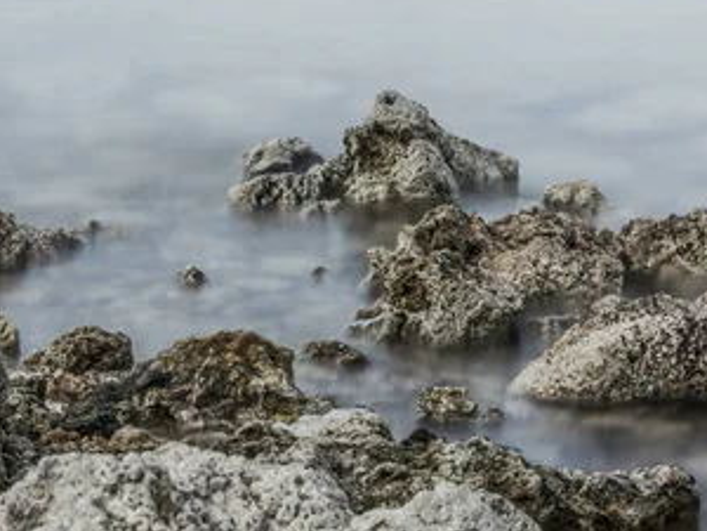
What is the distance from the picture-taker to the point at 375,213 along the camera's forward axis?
610 inches

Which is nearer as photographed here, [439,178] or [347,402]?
[347,402]

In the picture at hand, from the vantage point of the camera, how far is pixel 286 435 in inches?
345

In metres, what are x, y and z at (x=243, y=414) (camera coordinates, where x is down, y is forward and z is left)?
(0.77, 9.96, 0.57)

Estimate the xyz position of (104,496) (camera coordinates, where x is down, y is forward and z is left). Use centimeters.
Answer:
(55, 454, 59)

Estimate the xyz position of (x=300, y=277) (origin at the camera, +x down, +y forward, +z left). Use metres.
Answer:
(0.09, 14.10, 0.39)

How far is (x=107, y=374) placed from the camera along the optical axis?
10.9m

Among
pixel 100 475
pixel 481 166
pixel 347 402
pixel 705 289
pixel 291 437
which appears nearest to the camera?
pixel 100 475

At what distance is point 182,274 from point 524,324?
280 cm

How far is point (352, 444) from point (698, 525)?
6.48 ft

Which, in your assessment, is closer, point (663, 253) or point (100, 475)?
point (100, 475)

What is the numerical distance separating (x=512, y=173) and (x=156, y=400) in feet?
24.5

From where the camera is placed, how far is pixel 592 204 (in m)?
15.8

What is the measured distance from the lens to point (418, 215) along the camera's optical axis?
1539 cm

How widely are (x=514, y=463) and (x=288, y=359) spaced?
2.15 m

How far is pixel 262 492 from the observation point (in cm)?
489

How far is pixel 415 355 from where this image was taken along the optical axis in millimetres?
12033

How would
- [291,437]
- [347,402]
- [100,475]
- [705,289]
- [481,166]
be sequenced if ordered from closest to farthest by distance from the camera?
[100,475] → [291,437] → [347,402] → [705,289] → [481,166]

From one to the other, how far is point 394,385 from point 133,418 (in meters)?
2.24

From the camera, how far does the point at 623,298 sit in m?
13.1

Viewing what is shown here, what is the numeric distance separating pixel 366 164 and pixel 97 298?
3369mm

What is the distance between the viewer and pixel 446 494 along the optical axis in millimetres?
5414

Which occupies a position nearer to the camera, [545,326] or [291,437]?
[291,437]
